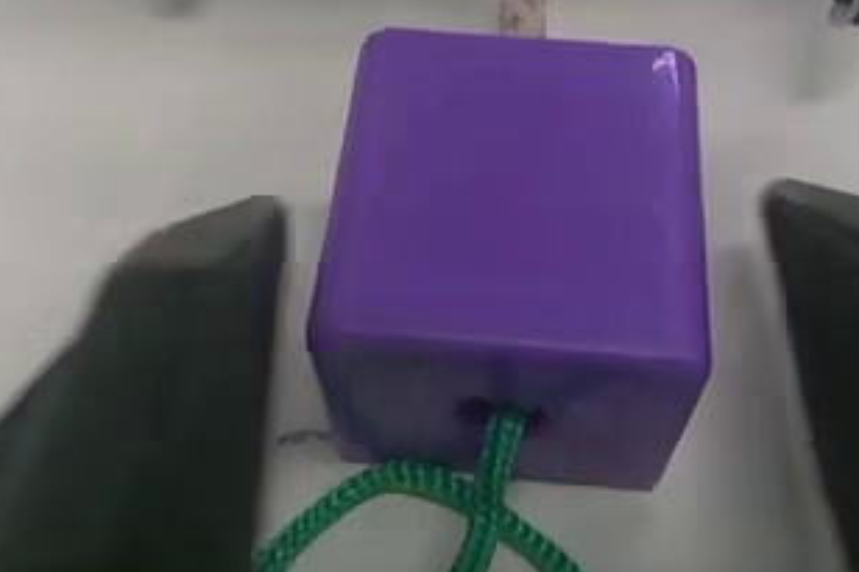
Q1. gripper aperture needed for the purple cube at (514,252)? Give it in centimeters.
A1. Maybe 2.9 cm.

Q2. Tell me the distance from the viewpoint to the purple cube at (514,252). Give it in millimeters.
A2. I'd say 84 mm.

